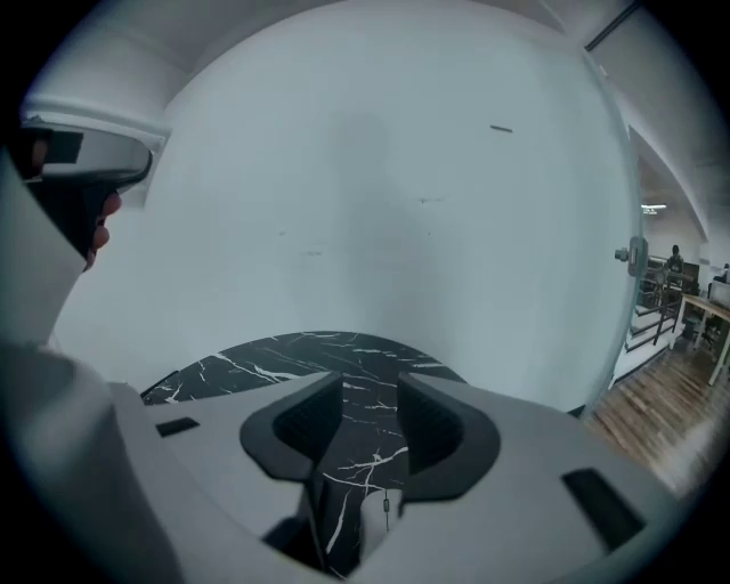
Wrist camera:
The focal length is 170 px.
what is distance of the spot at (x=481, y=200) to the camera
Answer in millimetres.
About 435 mm
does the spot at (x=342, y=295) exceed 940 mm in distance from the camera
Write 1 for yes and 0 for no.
0
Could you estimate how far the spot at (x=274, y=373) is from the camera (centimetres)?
About 39.0 cm
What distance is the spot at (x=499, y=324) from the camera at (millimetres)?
About 511 mm
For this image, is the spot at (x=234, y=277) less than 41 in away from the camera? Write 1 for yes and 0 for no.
1
